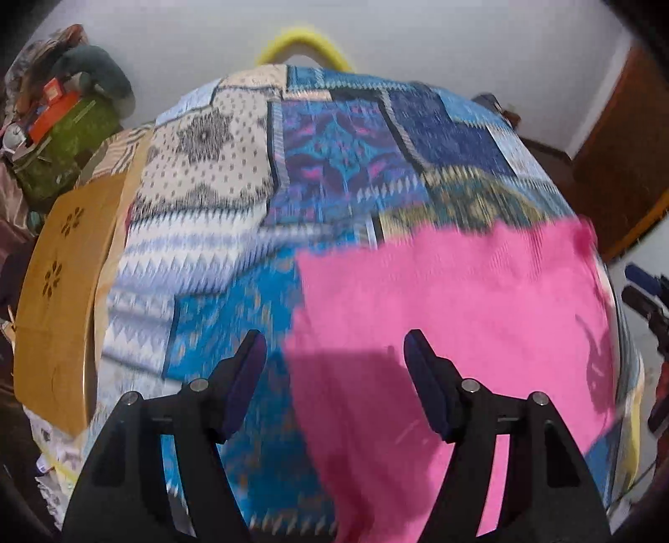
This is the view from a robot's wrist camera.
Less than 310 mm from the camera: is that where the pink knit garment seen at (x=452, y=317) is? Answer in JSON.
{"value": true}

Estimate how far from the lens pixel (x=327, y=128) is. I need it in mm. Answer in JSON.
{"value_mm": 345}

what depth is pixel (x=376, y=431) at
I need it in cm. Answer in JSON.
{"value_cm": 13.1}

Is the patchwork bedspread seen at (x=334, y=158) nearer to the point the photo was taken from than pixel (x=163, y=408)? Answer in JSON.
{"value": false}

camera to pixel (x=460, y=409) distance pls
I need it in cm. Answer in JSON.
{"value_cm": 6.4}

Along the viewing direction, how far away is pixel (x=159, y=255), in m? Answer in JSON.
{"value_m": 0.260}

